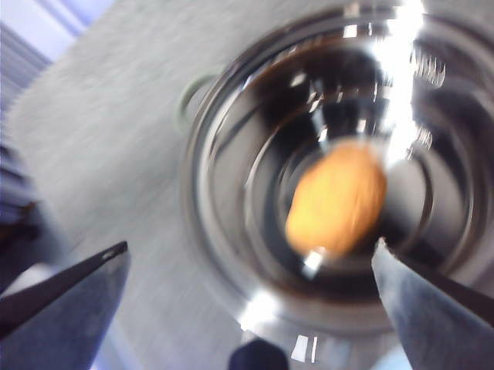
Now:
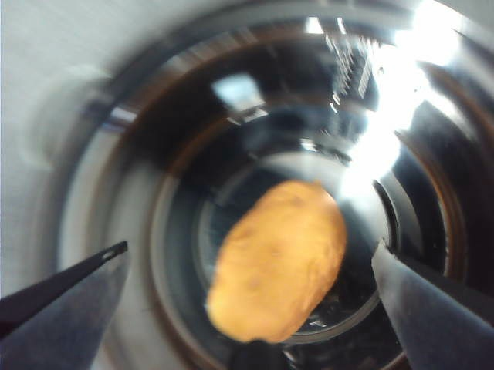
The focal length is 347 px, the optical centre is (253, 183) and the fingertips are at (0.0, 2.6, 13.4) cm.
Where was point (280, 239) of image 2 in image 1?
[337, 181]
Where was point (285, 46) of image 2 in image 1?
[334, 50]
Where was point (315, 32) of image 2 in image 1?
[350, 37]
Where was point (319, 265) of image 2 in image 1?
[363, 197]
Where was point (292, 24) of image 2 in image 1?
[335, 32]
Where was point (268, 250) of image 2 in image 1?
[327, 188]
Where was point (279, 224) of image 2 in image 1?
[336, 174]
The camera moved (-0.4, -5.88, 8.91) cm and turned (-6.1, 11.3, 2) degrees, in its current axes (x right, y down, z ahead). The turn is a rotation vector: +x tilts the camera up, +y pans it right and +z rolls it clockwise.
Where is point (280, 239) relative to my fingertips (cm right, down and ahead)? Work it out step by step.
In image 1: (337, 181)
Lens distortion: small
With the camera's turn undone = (337, 181) rotated by (6.1, -11.3, -2) degrees = (266, 143)
Parallax in y = 143 − 239 = -96 px
Pixels from centre = 143 − 183 = -40 px
Depth = (focal length × move down − pixels from centre × move ahead) / parallax = (347 × (-5.88) − (-40) × 8.91) / (-96) = (-2040.36 − (-356.4)) / (-96) = -1683.96 / (-96) = 17.5 cm
Right of the camera = (x − centre x) × depth / focal length = (280 − 253) × 17.5 / 347 = 1.4 cm
Down from the camera = (y − centre y) × depth / focal length = (239 − 183) × 17.5 / 347 = 2.8 cm
Offset = (right, down, depth) − fingertips = (1.4, 2.8, 17.5) − (0.0, 2.6, 13.4) = (1.4, 0.2, 4.1) cm
Between the fingers? no
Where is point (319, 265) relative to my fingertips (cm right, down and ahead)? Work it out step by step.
In image 1: (363, 197)
Lens distortion: small
With the camera's turn undone = (363, 197) rotated by (6.1, -11.3, -2) degrees = (291, 158)
Parallax in y = 158 − 265 = -107 px
Pixels from centre = 158 − 183 = -25 px
Depth = (focal length × move down − pixels from centre × move ahead) / parallax = (347 × (-5.88) − (-25) × 8.91) / (-107) = (-2040.36 − (-222.75)) / (-107) = -1817.61 / (-107) = 17.0 cm
Right of the camera = (x − centre x) × depth / focal length = (319 − 253) × 17.0 / 347 = 3.2 cm
Down from the camera = (y − centre y) × depth / focal length = (265 − 183) × 17.0 / 347 = 4.0 cm
Offset = (right, down, depth) − fingertips = (3.2, 4.0, 17.0) − (0.0, 2.6, 13.4) = (3.2, 1.4, 3.6) cm
Between the fingers? no
